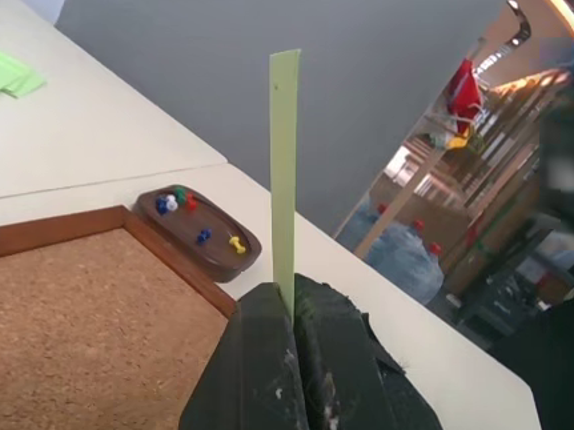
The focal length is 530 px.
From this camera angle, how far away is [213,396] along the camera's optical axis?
0.065 m

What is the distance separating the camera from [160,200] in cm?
38.4

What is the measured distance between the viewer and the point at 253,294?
0.087 meters

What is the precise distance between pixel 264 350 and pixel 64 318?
0.179 meters

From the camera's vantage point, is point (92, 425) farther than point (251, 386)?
Yes

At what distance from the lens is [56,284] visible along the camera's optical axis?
234mm

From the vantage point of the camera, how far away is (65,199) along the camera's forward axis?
324 millimetres

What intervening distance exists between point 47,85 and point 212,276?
279 mm

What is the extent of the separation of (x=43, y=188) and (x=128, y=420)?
183 millimetres

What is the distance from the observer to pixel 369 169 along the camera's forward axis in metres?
0.890

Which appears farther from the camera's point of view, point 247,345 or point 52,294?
point 52,294

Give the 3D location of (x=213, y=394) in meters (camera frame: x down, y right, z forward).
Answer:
(0.023, -0.009, 0.065)

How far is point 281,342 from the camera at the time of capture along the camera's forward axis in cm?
7.0

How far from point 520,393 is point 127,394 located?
0.473 metres

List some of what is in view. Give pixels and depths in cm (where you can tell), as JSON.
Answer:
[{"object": "dark brown tray", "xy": [181, 244], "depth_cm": 35.4}, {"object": "note", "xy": [283, 171]}]

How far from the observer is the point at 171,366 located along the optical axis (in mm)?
233

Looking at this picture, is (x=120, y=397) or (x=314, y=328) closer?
(x=314, y=328)

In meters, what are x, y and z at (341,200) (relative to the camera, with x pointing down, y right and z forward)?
(-0.024, 0.091, 0.906)
